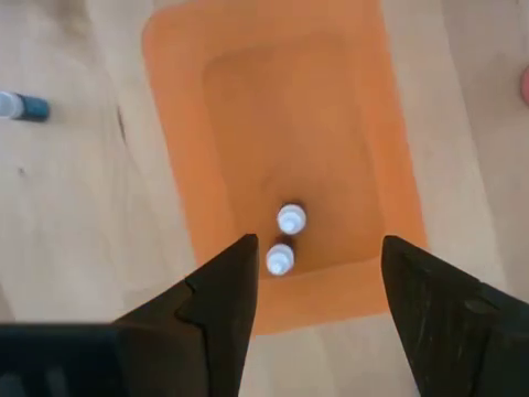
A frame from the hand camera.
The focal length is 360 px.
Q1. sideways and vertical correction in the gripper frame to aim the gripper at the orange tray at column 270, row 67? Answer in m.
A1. left: 0.026 m / up: 0.054 m

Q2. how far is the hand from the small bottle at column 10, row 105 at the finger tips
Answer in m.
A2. about 0.244 m

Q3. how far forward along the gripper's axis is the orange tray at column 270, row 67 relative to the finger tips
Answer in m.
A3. about 0.169 m

